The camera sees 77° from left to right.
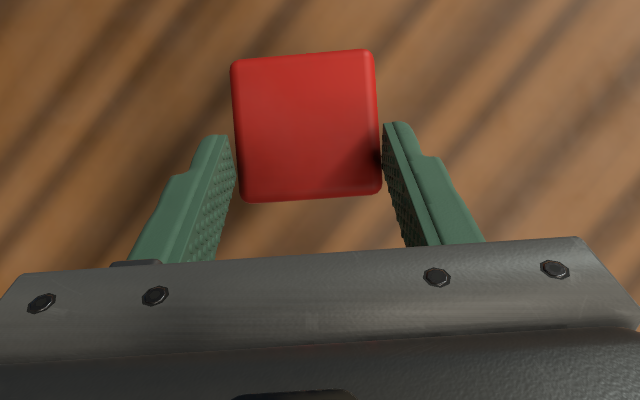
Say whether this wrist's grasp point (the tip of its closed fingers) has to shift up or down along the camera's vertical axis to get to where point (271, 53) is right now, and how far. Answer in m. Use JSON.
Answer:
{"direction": "up", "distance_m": 0.078}

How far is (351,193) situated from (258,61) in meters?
0.065

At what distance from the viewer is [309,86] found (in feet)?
0.529

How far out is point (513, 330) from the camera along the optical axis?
6.4cm

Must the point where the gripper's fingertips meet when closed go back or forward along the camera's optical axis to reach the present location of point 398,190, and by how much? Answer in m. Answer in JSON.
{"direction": "back", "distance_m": 0.031}

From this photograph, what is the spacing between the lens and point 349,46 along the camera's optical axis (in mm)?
268

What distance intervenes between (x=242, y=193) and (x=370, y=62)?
0.242 ft

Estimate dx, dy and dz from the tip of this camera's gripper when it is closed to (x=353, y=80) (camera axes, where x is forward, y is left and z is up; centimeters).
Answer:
(-0.2, -1.9, 2.8)

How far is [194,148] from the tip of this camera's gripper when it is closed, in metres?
0.140

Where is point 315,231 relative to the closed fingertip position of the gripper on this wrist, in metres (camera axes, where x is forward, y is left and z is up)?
(0.111, -0.002, -0.041)

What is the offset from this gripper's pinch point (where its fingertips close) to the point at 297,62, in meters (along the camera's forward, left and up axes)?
(-0.001, 0.004, 0.035)

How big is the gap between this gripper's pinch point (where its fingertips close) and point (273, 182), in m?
0.019

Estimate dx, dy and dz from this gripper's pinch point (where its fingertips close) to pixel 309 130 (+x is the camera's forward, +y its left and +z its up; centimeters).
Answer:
(-0.1, -0.1, 0.8)

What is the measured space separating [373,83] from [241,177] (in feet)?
0.215

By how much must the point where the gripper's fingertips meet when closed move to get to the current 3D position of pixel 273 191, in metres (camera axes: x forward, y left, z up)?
(0.001, 0.014, -0.017)

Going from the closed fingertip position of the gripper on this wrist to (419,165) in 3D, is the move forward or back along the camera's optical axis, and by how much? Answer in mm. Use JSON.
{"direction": "back", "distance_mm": 36}

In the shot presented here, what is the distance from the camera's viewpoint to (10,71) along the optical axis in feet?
0.915

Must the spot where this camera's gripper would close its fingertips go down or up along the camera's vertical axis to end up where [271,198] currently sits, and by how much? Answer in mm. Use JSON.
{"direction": "down", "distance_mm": 19}

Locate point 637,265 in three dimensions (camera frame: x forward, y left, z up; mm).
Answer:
(266, -209, -43)

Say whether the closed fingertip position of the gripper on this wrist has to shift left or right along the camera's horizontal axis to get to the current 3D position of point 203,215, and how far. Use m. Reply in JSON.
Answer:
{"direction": "left", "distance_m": 0.029}
